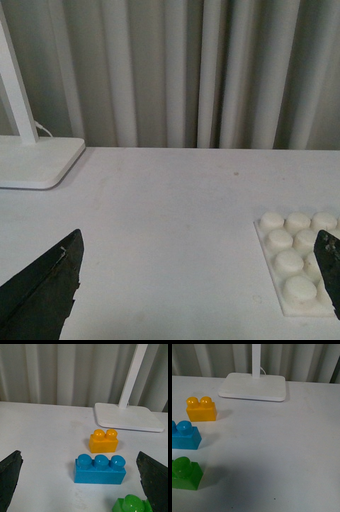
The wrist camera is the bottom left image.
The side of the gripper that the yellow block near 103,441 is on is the right.
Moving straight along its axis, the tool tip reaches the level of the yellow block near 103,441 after 20.0 cm.
